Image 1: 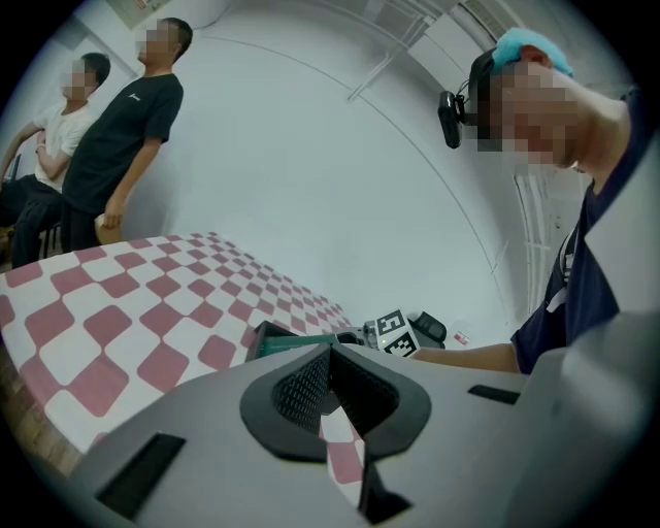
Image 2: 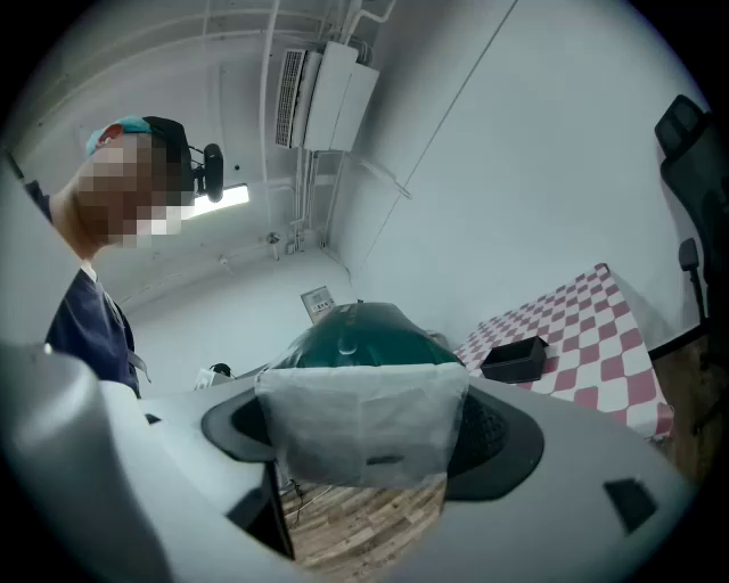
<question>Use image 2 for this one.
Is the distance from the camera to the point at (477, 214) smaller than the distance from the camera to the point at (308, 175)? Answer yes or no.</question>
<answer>Yes.</answer>
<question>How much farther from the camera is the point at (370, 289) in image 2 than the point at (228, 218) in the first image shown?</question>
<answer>176.3 cm.</answer>
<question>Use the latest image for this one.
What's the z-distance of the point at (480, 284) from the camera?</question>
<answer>119.9 cm.</answer>
